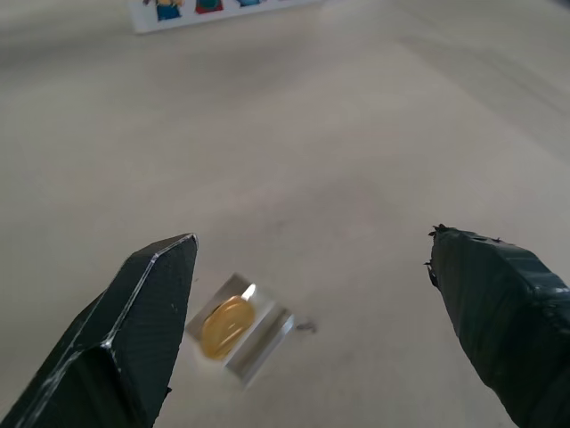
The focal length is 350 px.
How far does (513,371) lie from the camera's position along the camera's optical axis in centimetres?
6.7

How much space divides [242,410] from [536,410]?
9.2cm

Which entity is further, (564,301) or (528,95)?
(528,95)

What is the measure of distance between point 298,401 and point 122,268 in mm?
84

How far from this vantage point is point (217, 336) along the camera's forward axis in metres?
0.132

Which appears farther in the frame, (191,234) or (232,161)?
(232,161)

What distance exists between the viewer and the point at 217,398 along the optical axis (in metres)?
0.127

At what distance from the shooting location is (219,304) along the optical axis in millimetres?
146

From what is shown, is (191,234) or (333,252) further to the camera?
(333,252)

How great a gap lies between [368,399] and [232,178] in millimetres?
118

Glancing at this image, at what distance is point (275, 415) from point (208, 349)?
0.033m

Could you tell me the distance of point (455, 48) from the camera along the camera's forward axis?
251 millimetres

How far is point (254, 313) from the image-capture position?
142 millimetres

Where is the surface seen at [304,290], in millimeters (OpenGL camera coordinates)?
(10, -31, -149)

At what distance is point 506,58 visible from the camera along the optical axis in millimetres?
242

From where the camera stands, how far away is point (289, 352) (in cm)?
13.5

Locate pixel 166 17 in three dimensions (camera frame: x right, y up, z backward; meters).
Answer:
(-0.085, 0.148, -0.260)

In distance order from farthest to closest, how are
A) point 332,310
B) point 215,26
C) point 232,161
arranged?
point 215,26, point 232,161, point 332,310

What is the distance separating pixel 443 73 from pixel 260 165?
0.146 m

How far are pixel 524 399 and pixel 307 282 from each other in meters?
0.093

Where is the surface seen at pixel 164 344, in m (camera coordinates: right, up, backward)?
(-0.025, -0.027, -0.075)

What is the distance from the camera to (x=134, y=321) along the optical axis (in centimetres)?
6.4

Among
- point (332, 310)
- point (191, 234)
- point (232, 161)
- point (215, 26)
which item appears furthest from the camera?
point (215, 26)
